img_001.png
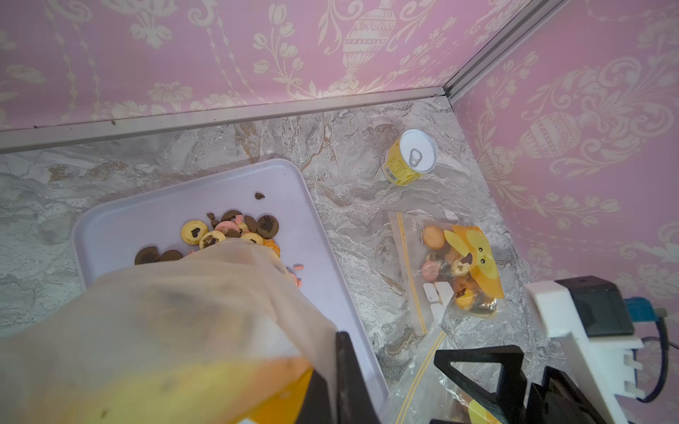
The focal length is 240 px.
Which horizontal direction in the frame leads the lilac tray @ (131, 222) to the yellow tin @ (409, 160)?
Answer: Right.
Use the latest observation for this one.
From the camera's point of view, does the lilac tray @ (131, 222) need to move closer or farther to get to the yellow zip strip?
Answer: Farther.
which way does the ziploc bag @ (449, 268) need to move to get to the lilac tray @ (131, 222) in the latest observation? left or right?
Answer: Left.
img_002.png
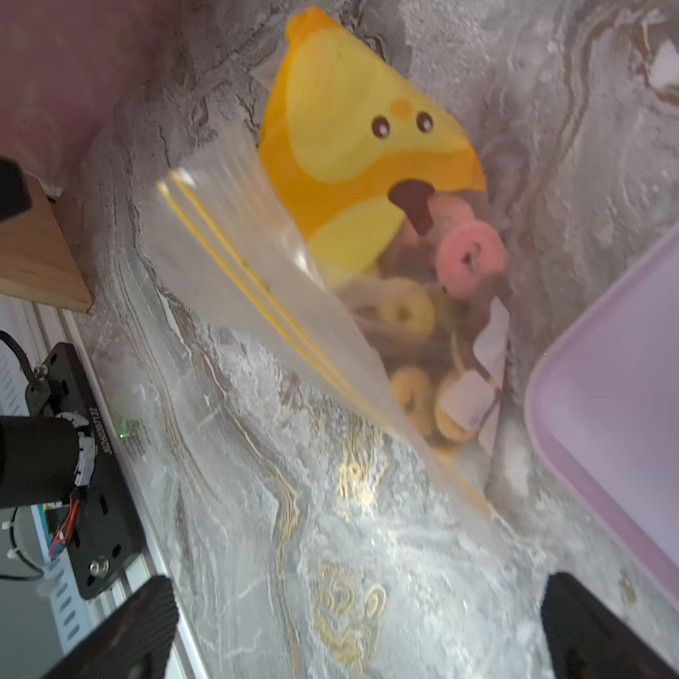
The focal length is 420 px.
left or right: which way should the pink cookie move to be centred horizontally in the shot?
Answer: Left.
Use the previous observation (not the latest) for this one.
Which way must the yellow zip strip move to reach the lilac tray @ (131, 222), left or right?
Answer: Left.
